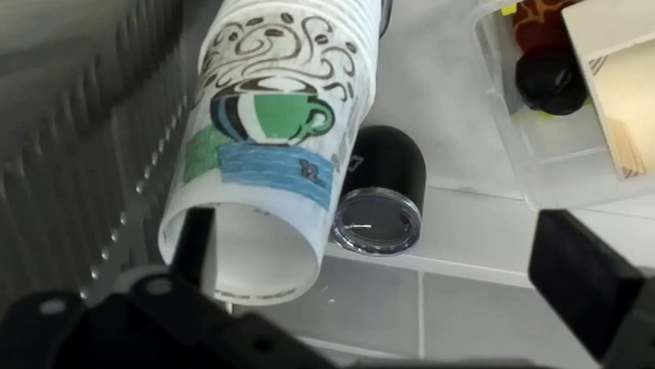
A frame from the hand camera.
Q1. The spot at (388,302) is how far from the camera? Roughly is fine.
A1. 22 in

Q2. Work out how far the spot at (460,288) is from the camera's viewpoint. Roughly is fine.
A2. 23 in

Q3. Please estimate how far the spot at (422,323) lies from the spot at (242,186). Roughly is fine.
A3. 15 in

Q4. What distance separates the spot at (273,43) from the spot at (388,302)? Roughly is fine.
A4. 14 in

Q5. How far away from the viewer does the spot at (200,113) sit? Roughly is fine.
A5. 9 in

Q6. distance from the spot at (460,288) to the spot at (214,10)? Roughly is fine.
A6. 14 in

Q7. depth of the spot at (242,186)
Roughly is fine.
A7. 8 in

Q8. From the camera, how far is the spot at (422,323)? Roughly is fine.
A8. 21 in

